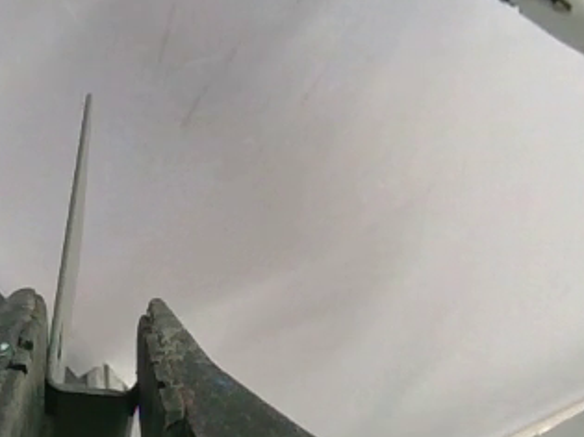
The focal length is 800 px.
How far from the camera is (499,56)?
0.612m

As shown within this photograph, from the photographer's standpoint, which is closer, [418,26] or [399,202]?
[418,26]

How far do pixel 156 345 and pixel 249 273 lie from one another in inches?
20.62

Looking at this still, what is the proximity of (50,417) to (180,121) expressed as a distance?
1.488ft

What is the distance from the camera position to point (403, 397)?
73.8 centimetres

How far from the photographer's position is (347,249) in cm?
65.1

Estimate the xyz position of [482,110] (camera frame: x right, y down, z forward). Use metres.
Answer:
(0.133, -0.079, 0.628)

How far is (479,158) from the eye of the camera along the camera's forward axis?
2.117 ft

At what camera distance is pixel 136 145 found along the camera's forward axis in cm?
56.0

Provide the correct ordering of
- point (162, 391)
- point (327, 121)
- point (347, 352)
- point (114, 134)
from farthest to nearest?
point (347, 352) > point (327, 121) > point (114, 134) > point (162, 391)

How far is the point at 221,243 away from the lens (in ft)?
2.028

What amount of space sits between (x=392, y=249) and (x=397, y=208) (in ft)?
0.117

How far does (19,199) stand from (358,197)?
0.254m

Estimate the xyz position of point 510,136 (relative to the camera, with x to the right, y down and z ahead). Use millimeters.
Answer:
(156, -61, 645)

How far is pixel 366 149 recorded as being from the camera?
24.14 inches

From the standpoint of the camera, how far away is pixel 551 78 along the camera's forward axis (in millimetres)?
632

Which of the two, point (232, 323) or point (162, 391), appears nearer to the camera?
point (162, 391)

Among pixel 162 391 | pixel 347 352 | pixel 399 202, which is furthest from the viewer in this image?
pixel 347 352

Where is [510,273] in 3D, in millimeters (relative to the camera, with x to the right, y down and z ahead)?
(170, 44, 704)

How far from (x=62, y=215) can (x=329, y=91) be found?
209 millimetres

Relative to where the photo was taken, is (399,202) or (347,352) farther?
(347,352)

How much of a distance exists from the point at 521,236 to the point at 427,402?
0.170m

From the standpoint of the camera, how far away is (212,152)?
1.901 feet
